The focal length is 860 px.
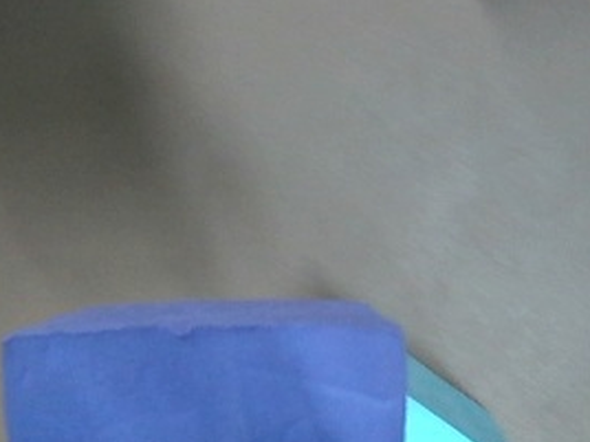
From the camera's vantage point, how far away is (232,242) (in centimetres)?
32.6

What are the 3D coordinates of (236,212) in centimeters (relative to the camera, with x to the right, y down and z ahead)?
(-2.2, -0.4, 32.4)

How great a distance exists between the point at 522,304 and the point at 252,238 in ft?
0.355

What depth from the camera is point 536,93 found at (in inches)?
12.62

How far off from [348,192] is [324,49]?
0.055 m

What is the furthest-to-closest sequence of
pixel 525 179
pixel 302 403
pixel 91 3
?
pixel 525 179
pixel 91 3
pixel 302 403

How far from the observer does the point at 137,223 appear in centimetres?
32.3

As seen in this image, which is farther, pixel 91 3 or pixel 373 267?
pixel 373 267

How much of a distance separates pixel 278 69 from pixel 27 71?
9.3 centimetres

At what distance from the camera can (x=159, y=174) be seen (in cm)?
32.0

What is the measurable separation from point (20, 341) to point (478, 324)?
24.6cm

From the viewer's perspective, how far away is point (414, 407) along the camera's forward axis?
0.907 feet

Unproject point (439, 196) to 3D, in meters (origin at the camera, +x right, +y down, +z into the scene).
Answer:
(0.055, -0.010, 0.326)

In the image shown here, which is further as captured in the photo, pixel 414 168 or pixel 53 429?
pixel 414 168

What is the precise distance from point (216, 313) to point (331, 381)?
2.7 cm

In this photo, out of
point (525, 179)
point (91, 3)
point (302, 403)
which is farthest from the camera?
point (525, 179)

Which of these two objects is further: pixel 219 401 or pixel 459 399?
pixel 459 399

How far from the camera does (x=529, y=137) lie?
0.324m

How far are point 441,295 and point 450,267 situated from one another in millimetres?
12

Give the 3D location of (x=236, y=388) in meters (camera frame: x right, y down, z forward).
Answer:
(-0.008, 0.022, 0.117)

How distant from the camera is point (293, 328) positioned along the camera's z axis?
11.7 centimetres

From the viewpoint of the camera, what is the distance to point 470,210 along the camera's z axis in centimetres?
32.8

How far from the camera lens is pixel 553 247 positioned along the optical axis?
332mm
